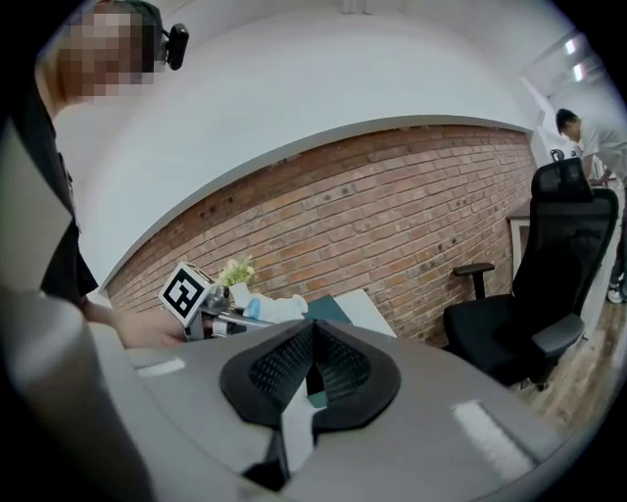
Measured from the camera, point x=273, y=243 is 668 millimeters away.
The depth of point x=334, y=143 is 608 millimeters.
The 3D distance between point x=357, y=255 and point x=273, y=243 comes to 386 millimeters.
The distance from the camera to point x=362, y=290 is 643 millimeters.
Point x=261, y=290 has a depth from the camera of 693 millimeters.
